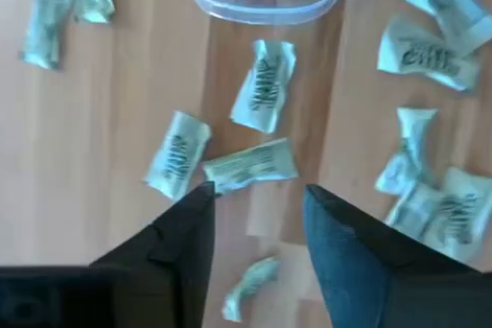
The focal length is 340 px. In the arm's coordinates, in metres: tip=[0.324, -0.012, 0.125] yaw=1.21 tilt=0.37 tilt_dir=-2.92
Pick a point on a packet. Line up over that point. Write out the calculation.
Packet: pixel (252, 164)
Where the gripper would land: (287, 163)
Error right in the image ≈ -0.024 m
Error up in the image ≈ -0.001 m
Image right, in the arm's axes = (cos(yaw), sin(yaw)) = (cos(1.21), sin(1.21)) = (0.353, 0.936)
Image up, in the arm's axes = (-sin(yaw), cos(yaw)) = (-0.936, 0.353)
Move = error right × image right + error up × image up = -0.024 × (0.353, 0.936) + (-0.001) × (-0.936, 0.353) = (-0.008, -0.023) m
Goal = tip + move = (0.324, -0.012) + (-0.008, -0.023) = (0.316, -0.035) m
Length of the move = √((-0.008)² + (-0.023)²) = 0.024 m
Already lined up (within 0.02 m)? 0.024 ≥ 0.02, so no
